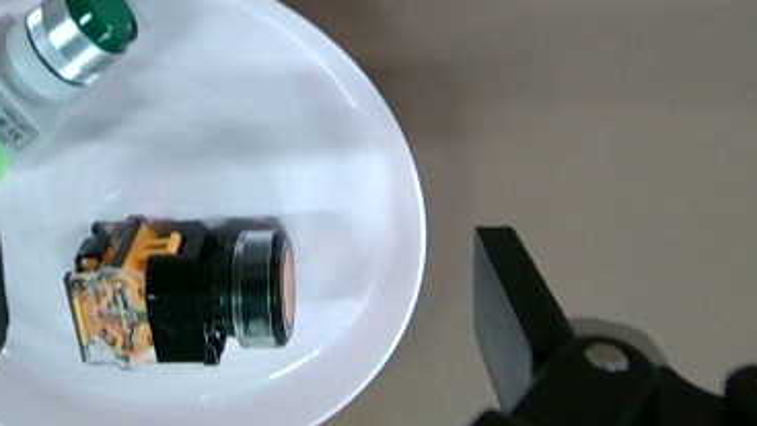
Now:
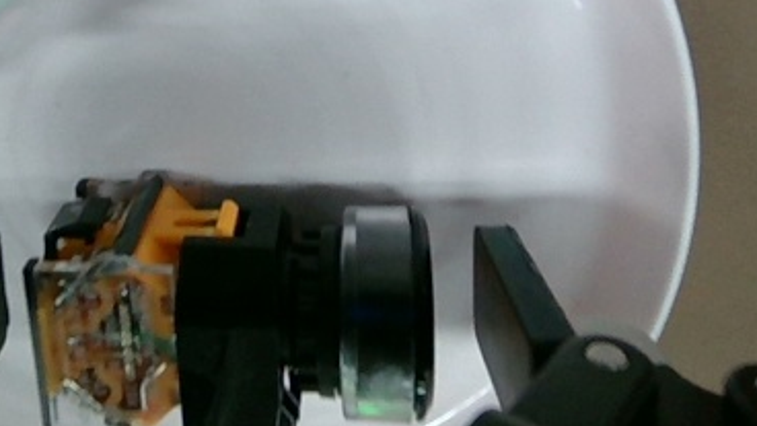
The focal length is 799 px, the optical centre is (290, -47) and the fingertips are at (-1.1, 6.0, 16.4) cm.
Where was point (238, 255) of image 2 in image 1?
[177, 265]
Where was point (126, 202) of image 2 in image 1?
[119, 235]
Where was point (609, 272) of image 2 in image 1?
[401, 258]
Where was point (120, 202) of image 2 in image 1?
[116, 236]
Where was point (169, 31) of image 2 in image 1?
[136, 138]
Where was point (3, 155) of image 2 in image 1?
[48, 212]
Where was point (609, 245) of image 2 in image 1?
[400, 244]
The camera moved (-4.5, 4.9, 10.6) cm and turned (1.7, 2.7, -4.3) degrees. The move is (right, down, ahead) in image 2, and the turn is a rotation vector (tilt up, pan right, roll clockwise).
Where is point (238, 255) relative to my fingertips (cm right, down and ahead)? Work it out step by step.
Match in image 1: (177, 265)
Lens distortion: small
With the camera's turn undone = (177, 265) rotated by (-1.7, -2.7, 4.3) degrees = (112, 284)
Shift in x = 112 - 238 = -126 px
Pixels from centre = 112 - 290 = -178 px
Depth = (focal length × move right - pixels from centre × move ahead) / shift = (799 × (-4.5) - (-178) × 10.6) / (-126) = (-3595.5 - (-1886.8)) / (-126) = -1708.7 / (-126) = 13.6 cm
Right of the camera = (x - centre x) × depth / focal length = (238 - 290) × 13.6 / 799 = -0.9 cm
Down from the camera = (y - centre y) × depth / focal length = (255 - (-47)) × 13.6 / 799 = 5.1 cm
From the fingertips = (right, down, depth) - fingertips = (-0.9, 5.1, 13.6) - (-1.1, 6.0, 16.4) = (0.2, -0.9, -2.8) cm
Would closing now pinch that exact spot? maybe
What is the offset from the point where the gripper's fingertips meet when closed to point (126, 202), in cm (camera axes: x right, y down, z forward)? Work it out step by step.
Match in image 1: (119, 235)
Lens distortion: small
With the camera's turn undone = (119, 235) rotated by (-1.7, -2.7, 4.3) degrees = (55, 250)
Shift in x = 55 - 126 = -71 px
Pixels from centre = 55 - 290 = -235 px
Depth = (focal length × move right - pixels from centre × move ahead) / shift = (799 × (-4.5) - (-235) × 10.6) / (-71) = (-3595.5 - (-2491)) / (-71) = -1104.5 / (-71) = 15.6 cm
Right of the camera = (x - centre x) × depth / focal length = (126 - 290) × 15.6 / 799 = -3.2 cm
Down from the camera = (y - centre y) × depth / focal length = (202 - (-47)) × 15.6 / 799 = 4.9 cm
From the fingertips = (right, down, depth) - fingertips = (-3.2, 4.9, 15.6) - (-1.1, 6.0, 16.4) = (-2.1, -1.1, -0.8) cm
Would closing now pinch that exact spot? maybe
